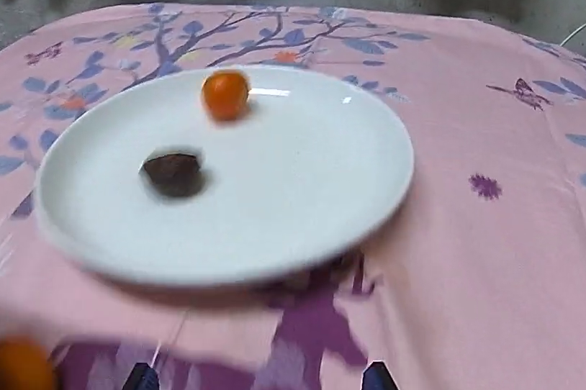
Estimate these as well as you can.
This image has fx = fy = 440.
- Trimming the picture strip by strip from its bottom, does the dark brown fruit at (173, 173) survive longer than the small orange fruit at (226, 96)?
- no
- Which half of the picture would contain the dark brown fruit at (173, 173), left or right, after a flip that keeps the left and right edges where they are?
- left
